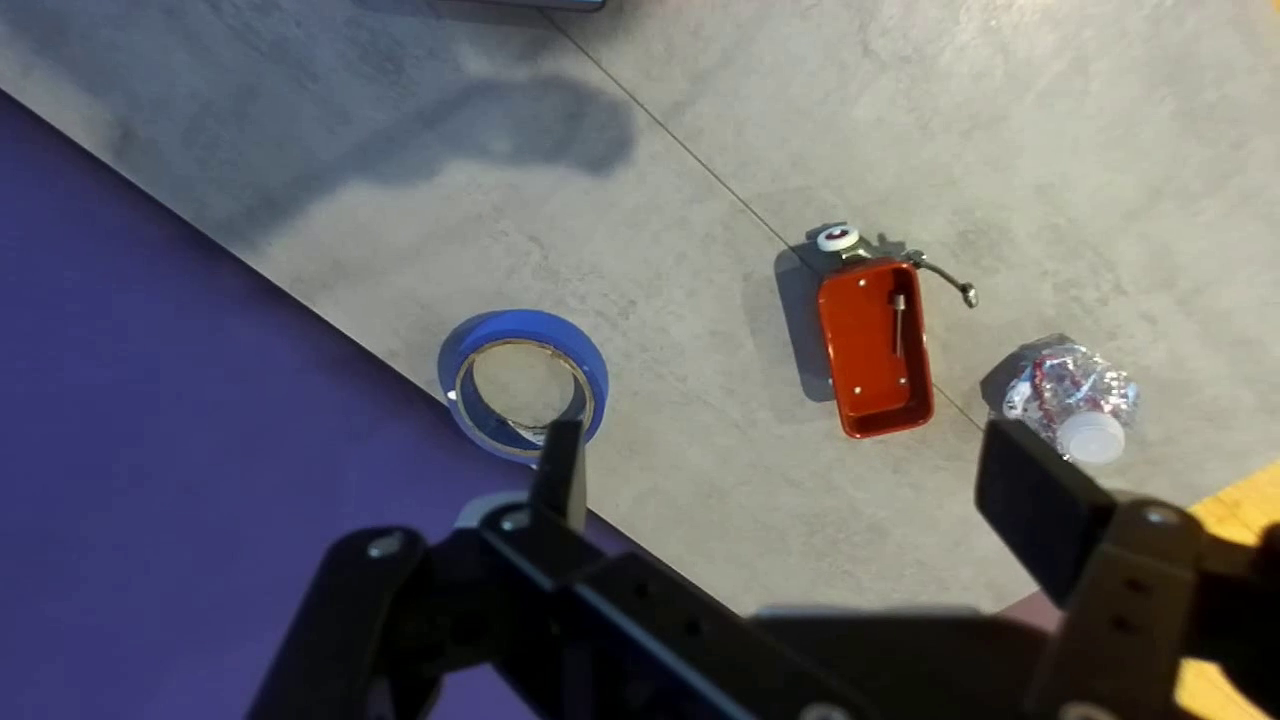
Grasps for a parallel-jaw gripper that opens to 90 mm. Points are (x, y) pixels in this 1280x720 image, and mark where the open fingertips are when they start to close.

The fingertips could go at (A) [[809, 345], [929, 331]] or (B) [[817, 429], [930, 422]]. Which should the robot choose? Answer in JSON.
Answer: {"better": "A", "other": "slips"}

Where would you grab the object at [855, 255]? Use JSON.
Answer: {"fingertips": [[800, 336], [932, 306]]}

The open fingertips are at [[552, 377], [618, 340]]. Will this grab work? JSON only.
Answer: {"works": true}

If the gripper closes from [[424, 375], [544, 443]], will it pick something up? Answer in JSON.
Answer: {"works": true}

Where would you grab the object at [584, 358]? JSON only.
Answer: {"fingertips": [[426, 367], [543, 449]]}

